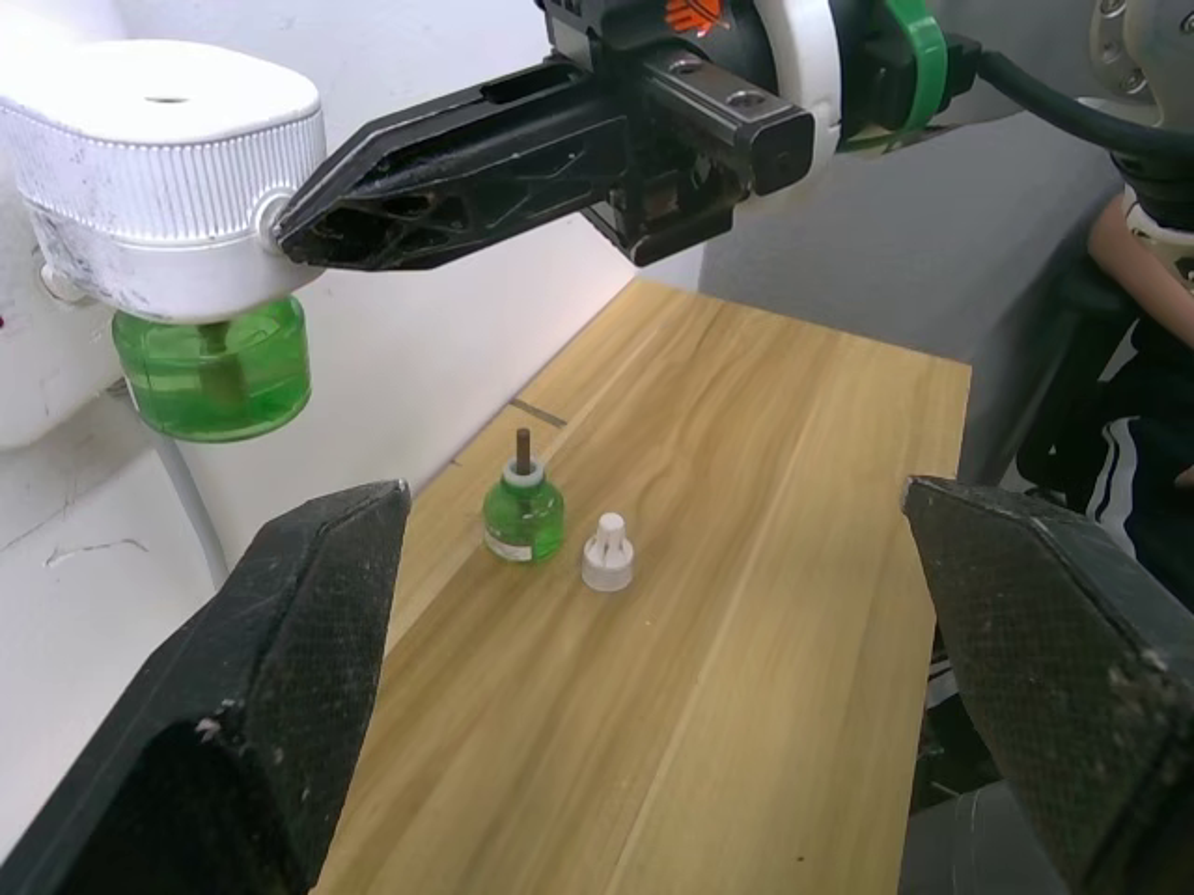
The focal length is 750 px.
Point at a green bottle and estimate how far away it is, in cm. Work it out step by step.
Pixel: (525, 504)
Edge pixels: (487, 495), (562, 495)
Size in pixels = 562 − 487 = 75 px
True size ≈ 4.0 cm
Depth = focal length × true size / size in pixels = 750 × 4.0 / 75 = 40.0 cm
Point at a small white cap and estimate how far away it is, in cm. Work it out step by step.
Pixel: (607, 567)
Edge pixels: (584, 552), (633, 552)
Size in pixels = 633 − 584 = 49 px
True size ≈ 2.6 cm
Depth = focal length × true size / size in pixels = 750 × 2.6 / 49 = 39.8 cm
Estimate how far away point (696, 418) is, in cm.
53.0
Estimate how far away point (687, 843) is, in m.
0.304
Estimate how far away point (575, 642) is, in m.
0.382
